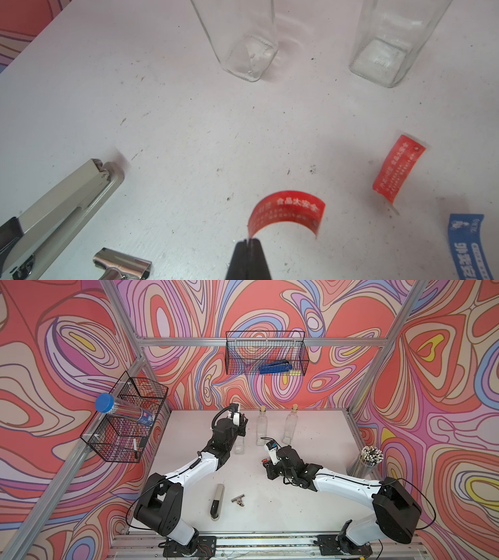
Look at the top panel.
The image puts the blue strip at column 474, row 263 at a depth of 16.6 centimetres.
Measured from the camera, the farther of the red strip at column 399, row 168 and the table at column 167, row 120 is the table.
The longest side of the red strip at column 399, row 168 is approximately 5.5 centimetres.
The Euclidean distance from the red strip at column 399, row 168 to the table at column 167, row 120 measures 26.0 centimetres.
